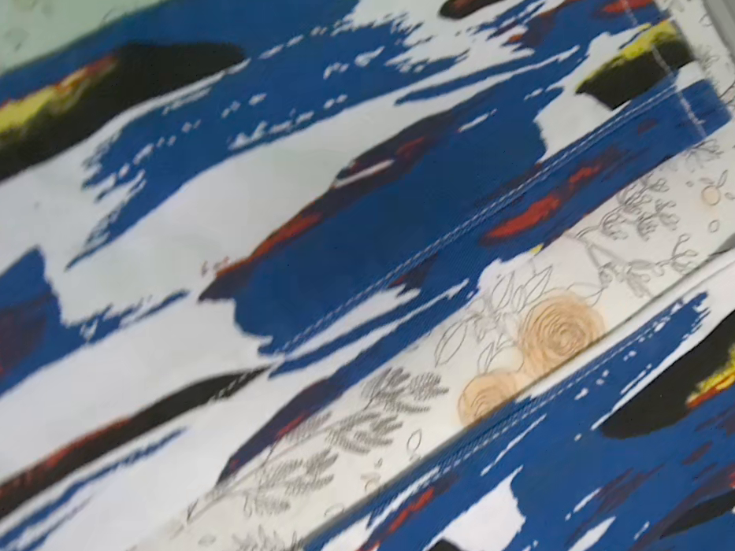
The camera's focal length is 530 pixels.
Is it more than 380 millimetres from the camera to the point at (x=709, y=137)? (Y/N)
N.

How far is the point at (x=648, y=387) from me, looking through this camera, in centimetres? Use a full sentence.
In camera coordinates, the point at (x=648, y=387) has a depth of 21.1 centimetres.

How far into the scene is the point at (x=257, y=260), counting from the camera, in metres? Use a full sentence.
The range from the camera to the point at (x=257, y=260) is 0.231 metres.

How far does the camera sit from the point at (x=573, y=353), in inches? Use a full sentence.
The point at (x=573, y=353) appears at a camera distance of 8.6 inches.

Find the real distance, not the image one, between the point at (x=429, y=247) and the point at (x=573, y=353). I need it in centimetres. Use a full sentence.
The Euclidean distance from the point at (x=429, y=247) to the point at (x=573, y=353) measures 7.6 centimetres.

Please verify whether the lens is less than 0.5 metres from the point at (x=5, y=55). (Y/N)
Y.

